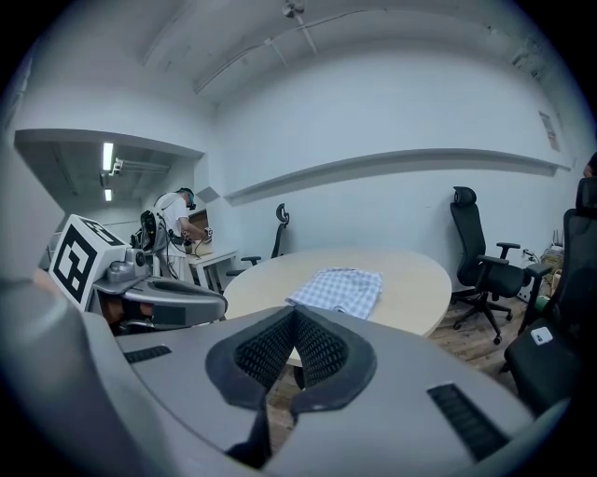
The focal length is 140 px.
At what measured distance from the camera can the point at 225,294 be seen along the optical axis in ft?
1.584

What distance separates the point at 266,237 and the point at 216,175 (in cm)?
108.6

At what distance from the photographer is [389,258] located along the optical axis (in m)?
0.639

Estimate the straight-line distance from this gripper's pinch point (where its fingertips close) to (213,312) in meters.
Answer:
0.085

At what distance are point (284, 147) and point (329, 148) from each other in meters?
0.472

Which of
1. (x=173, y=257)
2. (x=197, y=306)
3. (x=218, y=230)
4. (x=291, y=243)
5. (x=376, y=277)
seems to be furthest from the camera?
(x=218, y=230)

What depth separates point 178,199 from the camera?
1160mm

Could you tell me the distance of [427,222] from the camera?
101.9 centimetres

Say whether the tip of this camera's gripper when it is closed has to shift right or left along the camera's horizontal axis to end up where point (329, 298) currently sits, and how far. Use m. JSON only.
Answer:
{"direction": "right", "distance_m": 0.101}

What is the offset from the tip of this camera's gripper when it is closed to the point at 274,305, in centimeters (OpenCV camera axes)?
(-5.7, 15.3, 28.6)

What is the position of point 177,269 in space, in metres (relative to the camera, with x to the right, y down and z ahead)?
(-1.097, 0.317, 1.067)

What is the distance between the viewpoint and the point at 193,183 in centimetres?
216.1

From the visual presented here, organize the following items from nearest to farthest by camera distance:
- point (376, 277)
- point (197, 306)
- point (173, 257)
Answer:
1. point (197, 306)
2. point (376, 277)
3. point (173, 257)

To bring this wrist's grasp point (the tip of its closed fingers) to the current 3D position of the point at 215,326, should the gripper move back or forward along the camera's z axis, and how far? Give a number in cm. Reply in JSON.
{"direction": "back", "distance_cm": 4.5}

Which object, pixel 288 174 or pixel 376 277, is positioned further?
pixel 288 174

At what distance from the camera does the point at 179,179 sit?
2.374m

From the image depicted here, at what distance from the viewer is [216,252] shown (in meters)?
1.566

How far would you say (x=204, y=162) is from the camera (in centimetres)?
161.5

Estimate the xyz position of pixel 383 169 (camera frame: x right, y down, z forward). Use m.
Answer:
(0.810, -0.618, 1.123)

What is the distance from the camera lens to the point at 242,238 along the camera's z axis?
6.188 ft

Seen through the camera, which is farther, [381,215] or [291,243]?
[291,243]

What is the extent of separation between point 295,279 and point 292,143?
134.3 cm

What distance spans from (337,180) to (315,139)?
453 millimetres

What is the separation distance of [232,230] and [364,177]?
171.9cm

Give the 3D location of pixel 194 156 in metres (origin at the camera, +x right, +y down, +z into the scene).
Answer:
(-1.435, -1.122, 1.587)

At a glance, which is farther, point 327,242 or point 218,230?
point 218,230

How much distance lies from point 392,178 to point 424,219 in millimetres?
484
